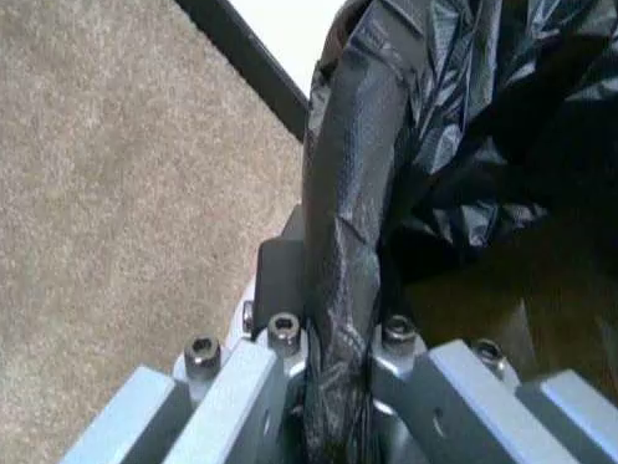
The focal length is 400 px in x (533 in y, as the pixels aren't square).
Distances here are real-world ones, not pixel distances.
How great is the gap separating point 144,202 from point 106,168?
1.77 inches

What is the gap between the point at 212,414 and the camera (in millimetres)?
71

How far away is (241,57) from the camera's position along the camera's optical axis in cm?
49.8

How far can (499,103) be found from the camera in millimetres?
143

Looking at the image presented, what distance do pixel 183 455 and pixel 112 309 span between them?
0.350 m

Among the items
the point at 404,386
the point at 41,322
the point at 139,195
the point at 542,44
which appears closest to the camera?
the point at 404,386

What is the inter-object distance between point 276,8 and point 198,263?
231 mm

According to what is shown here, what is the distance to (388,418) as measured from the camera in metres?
0.094

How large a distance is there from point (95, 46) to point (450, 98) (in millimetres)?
374

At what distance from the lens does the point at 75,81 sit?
0.364 metres

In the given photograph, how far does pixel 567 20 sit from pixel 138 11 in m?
0.408

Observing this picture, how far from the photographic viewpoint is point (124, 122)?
1.303ft

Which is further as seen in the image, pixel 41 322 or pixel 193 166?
pixel 193 166

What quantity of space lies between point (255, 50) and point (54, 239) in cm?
27.7

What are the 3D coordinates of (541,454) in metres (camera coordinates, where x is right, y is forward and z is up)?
(0.036, 0.065, -0.026)

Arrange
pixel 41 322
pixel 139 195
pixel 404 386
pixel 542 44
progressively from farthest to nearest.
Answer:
pixel 139 195
pixel 41 322
pixel 542 44
pixel 404 386

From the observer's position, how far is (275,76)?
0.513m

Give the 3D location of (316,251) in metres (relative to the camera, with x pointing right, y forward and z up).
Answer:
(0.002, 0.101, -0.004)

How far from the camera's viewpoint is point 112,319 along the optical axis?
36.9 centimetres

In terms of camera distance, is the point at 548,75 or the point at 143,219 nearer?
the point at 548,75

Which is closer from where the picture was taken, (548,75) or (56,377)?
(548,75)

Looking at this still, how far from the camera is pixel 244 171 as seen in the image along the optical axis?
0.511 meters

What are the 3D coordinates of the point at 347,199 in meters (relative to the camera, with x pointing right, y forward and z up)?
(0.009, 0.100, 0.006)
